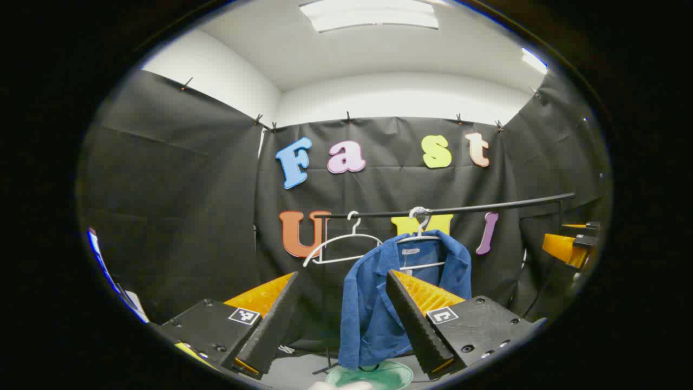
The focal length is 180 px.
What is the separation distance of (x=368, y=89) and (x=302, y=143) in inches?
48.39

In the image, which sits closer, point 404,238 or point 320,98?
point 404,238

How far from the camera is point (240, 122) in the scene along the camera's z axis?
85.8 cm

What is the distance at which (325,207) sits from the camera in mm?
917

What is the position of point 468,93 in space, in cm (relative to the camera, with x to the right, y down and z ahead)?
(122.7, -120.7, 107.6)

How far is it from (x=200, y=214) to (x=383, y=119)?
1.173m

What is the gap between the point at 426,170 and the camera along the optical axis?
853mm

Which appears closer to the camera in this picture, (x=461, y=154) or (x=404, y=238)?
(x=404, y=238)

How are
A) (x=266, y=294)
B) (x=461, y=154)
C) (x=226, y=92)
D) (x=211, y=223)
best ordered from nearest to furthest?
(x=266, y=294) < (x=211, y=223) < (x=461, y=154) < (x=226, y=92)

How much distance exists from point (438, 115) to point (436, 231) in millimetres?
945

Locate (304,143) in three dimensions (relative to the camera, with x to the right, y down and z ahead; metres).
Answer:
(-0.249, -0.387, 0.989)

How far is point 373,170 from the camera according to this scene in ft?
2.972

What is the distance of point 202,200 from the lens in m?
0.622

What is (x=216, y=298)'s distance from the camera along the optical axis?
1.810 ft

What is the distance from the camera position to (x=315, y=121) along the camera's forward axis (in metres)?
1.040

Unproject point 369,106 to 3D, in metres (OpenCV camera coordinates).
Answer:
(0.237, -1.032, 1.467)

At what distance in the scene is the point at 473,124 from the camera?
2.626 ft

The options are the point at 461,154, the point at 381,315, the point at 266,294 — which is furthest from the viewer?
the point at 461,154

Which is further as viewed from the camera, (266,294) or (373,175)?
(373,175)

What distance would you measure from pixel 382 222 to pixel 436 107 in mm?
1329

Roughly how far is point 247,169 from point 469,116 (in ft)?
4.874

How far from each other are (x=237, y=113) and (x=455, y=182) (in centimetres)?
139.2

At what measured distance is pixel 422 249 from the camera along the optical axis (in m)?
0.421
